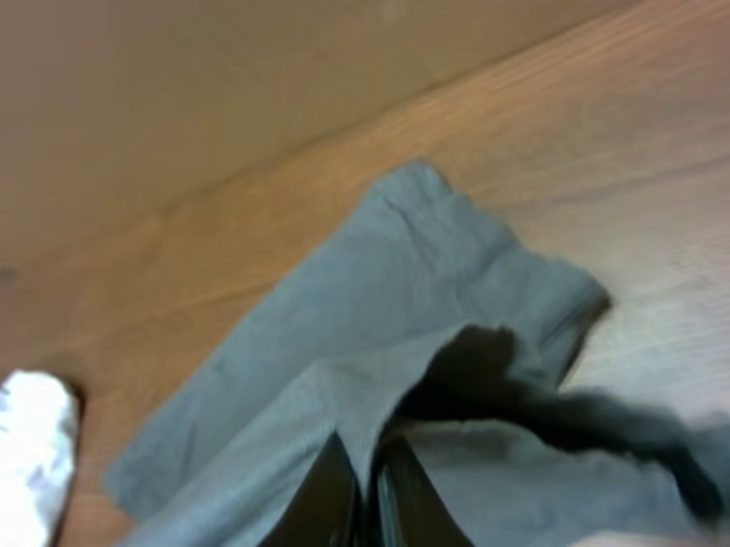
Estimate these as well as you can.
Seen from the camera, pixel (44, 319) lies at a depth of 78 cm.
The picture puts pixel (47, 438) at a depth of 62 cm.
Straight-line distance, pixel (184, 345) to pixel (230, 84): 30 cm.
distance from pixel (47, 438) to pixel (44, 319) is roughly 23 cm
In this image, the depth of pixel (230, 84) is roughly 48 cm.
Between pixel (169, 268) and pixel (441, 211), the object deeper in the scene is pixel (169, 268).
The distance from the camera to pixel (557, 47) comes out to 45 cm.
